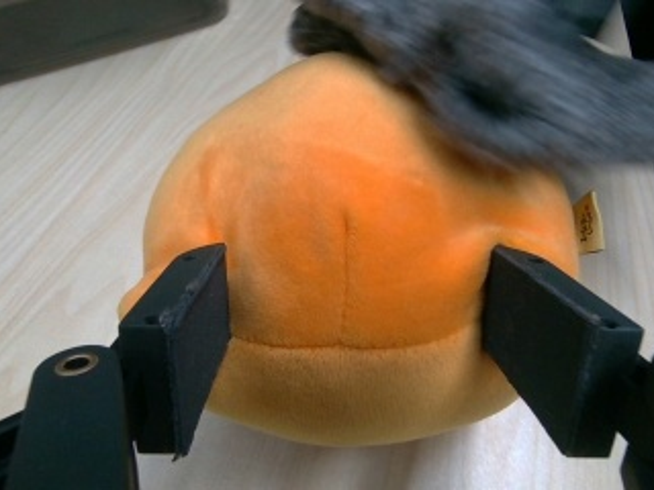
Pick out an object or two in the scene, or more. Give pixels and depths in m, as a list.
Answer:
- orange plush toy (344, 246): 0.089 m

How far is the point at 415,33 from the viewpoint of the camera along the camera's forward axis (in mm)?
94

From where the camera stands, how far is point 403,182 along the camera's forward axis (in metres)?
0.09

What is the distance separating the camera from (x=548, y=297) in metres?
0.08

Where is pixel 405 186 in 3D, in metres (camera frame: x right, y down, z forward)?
(0.016, -0.012, 0.090)

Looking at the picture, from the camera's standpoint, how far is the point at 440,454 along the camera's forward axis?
15.4 cm

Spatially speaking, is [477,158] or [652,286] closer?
[477,158]

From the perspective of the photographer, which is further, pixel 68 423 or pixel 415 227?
pixel 415 227

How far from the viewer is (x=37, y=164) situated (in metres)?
0.25

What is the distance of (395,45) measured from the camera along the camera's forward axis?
9.4 centimetres

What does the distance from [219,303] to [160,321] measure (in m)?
0.02

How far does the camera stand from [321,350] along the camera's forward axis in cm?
9.3

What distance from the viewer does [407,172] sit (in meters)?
0.09

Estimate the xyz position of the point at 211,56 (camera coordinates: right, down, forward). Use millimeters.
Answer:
(-81, -133, 310)

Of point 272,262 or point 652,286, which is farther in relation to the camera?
point 652,286

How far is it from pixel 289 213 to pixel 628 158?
0.07 metres

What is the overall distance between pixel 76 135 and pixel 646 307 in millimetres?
307

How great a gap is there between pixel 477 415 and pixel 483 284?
3.1cm
